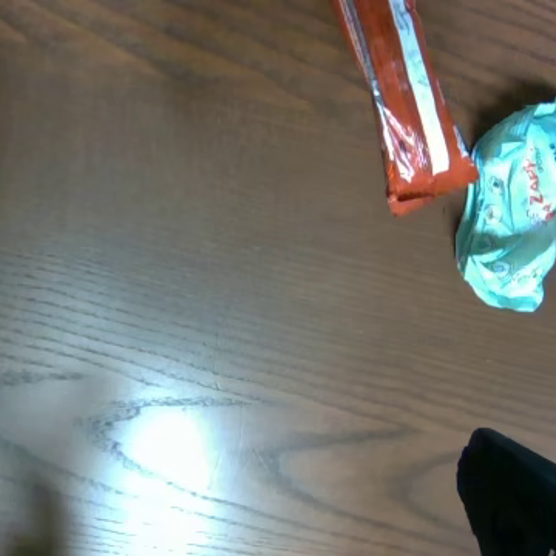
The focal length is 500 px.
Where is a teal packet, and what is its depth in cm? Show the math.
Pixel: (518, 206)
Edges: (496, 307), (538, 106)
Size in pixels = √((538 - 496)² + (307 - 106)²) = 205 px
Physical size ≈ 11.7 cm
Depth = focal length · physical size / size in pixels = 500 · 11.7 / 205 = 28.5 cm
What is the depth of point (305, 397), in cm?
33.0
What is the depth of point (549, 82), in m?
0.298
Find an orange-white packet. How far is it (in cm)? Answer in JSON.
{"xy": [428, 161], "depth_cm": 27.3}
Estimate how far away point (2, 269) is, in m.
0.296
